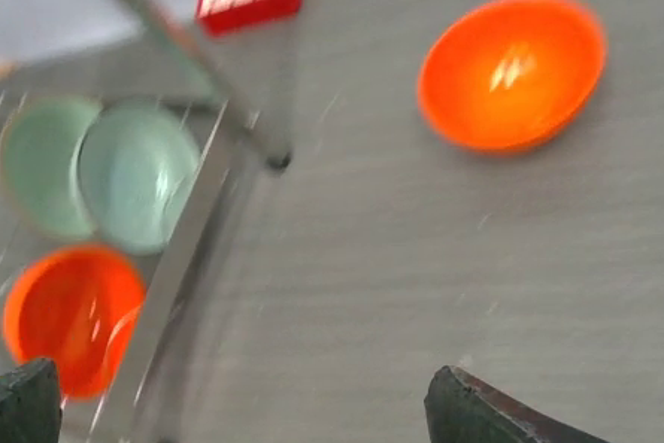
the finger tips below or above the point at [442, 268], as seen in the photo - below
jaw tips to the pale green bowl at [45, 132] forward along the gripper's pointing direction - 364 mm
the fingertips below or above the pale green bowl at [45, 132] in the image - below
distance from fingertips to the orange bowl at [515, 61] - 382 mm
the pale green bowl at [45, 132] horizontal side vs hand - left
